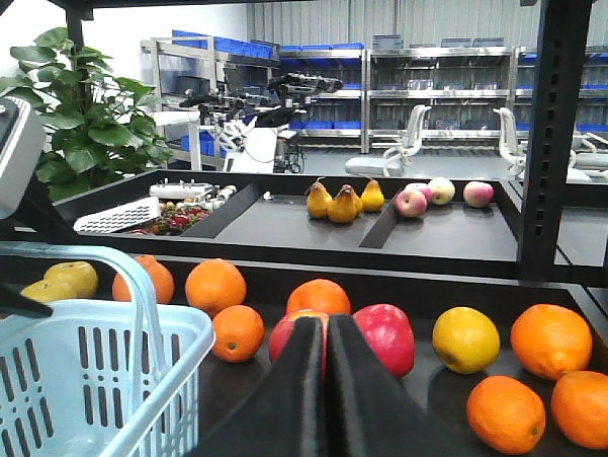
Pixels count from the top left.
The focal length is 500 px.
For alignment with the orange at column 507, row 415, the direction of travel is right.
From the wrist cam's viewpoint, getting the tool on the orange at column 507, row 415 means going down.
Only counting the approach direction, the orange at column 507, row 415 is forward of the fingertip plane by 28 centimeters.
